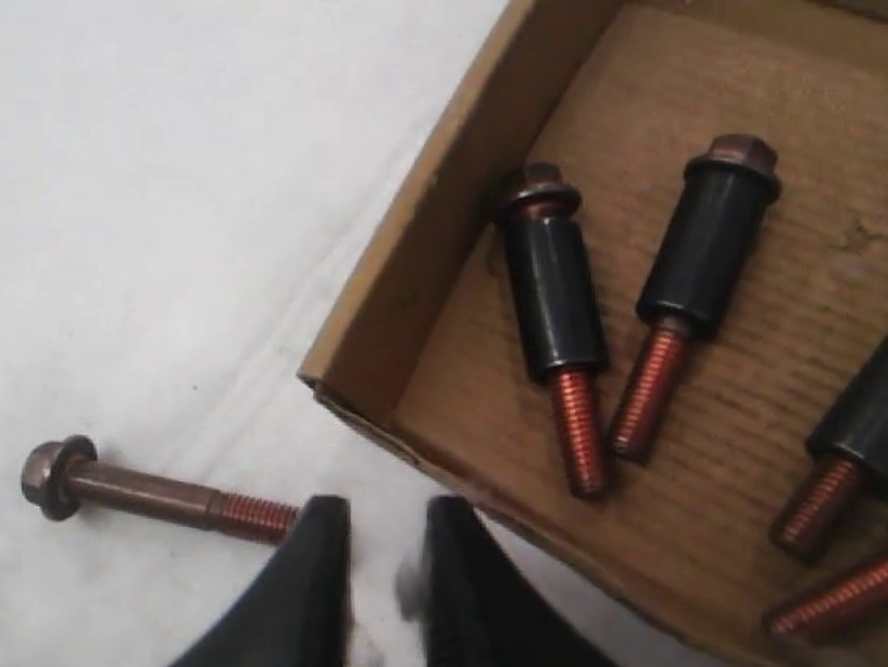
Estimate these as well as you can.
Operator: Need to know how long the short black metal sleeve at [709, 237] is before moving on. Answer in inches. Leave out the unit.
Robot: 1.4
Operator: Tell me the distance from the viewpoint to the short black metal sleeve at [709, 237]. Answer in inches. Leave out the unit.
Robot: 6.4
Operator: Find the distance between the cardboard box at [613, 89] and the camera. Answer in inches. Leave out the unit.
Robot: 7.7
